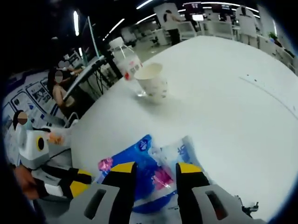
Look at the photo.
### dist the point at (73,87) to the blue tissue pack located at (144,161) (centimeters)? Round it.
42

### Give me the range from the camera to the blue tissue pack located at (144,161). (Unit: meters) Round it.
0.14

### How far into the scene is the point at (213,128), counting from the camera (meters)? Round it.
0.16

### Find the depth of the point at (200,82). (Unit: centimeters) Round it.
24

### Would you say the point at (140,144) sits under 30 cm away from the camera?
yep

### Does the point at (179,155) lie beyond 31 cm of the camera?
nope

